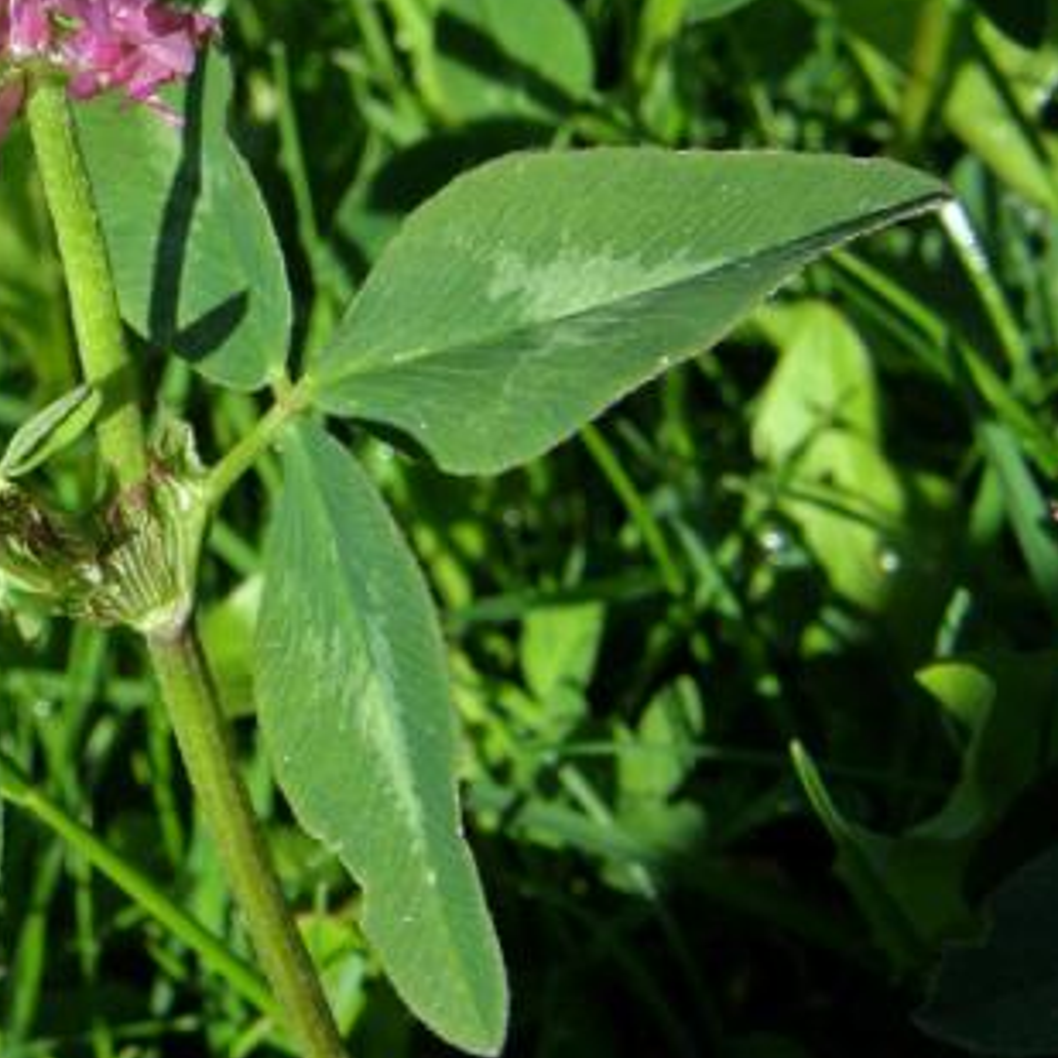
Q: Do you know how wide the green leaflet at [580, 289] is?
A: 11 millimeters
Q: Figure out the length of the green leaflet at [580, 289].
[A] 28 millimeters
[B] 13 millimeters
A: [A]
